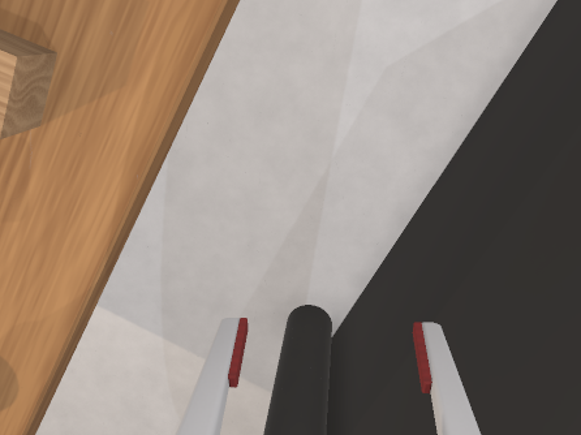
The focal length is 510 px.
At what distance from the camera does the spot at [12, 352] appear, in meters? Close to 0.319 m.
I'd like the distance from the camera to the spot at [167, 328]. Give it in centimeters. 106.2 cm from the camera.
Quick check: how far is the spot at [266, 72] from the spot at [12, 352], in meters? ~0.637 m
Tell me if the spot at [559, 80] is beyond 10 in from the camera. yes
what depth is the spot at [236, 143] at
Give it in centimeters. Around 90.3 cm.
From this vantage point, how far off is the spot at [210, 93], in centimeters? It's about 87.4 cm away.
